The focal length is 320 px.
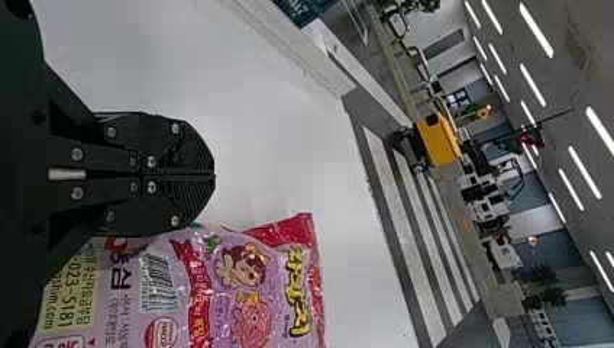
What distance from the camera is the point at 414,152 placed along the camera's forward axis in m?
4.616

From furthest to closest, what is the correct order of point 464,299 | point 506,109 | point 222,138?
point 506,109, point 464,299, point 222,138

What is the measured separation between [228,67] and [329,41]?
3.640m

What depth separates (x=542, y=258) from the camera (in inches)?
491.53

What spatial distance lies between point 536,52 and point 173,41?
26.533 feet

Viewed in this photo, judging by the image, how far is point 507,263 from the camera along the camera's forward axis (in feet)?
25.538

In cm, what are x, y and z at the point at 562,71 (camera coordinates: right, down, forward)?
(443.5, -178.6, 551.6)

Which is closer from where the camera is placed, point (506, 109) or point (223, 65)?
point (223, 65)

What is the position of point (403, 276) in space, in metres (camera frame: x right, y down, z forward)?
(0.798, 0.905, 2.741)

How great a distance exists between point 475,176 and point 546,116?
221.9 cm

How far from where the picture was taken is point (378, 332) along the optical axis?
16.21 inches

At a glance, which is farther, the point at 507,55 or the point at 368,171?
the point at 507,55

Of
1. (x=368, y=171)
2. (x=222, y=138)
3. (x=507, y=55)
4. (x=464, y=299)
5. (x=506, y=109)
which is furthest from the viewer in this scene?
(x=506, y=109)

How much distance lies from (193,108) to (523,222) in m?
15.858

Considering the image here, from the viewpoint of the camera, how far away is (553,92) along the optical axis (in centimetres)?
646.2

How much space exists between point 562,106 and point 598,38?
2.798 m

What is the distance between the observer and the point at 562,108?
250.88 inches

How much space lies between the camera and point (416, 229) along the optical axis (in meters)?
3.680

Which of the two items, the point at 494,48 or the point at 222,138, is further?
the point at 494,48

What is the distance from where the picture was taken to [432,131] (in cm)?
438.2

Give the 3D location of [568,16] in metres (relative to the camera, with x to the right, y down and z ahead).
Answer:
(3.663, -2.229, 4.462)

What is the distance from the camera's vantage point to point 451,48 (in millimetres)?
13780

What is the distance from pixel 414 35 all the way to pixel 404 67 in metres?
5.634
